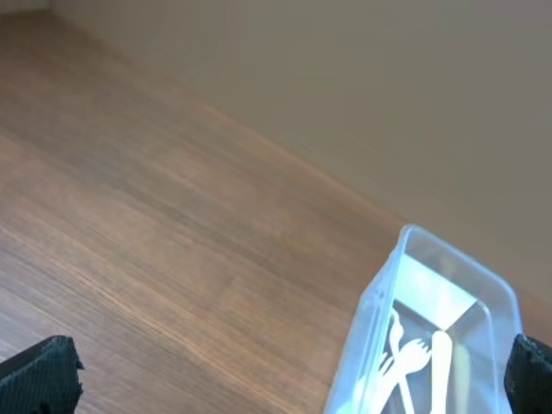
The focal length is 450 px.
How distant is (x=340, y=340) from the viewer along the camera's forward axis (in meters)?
0.432

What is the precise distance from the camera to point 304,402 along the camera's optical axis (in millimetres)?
366

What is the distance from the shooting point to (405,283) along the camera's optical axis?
484 mm

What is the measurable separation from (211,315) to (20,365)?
1.047 feet

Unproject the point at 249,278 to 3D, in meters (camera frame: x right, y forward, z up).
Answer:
(-0.026, 0.443, -0.070)

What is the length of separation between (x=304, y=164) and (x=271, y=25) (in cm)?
19.6

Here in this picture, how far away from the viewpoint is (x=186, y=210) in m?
0.478

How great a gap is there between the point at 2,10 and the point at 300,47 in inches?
16.08

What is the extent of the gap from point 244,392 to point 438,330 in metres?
0.249

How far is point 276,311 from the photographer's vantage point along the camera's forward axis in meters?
0.426

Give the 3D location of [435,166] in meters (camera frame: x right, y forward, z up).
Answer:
(0.218, 0.601, 0.055)

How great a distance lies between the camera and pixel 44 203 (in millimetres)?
406

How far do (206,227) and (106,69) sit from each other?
0.304 m

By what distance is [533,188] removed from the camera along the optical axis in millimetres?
569

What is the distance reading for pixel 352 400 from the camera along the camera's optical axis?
30.8cm

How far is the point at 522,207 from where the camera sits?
0.586 metres

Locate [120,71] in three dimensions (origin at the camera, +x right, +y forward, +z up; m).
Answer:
(-0.217, 0.634, 0.191)

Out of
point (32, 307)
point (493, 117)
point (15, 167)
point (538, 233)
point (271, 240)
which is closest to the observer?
point (32, 307)

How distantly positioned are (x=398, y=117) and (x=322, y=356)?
33.3 cm

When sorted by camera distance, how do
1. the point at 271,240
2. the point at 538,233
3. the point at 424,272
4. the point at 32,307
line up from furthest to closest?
the point at 538,233
the point at 271,240
the point at 424,272
the point at 32,307

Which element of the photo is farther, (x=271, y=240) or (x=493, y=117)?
(x=493, y=117)

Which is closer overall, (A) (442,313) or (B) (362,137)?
(A) (442,313)
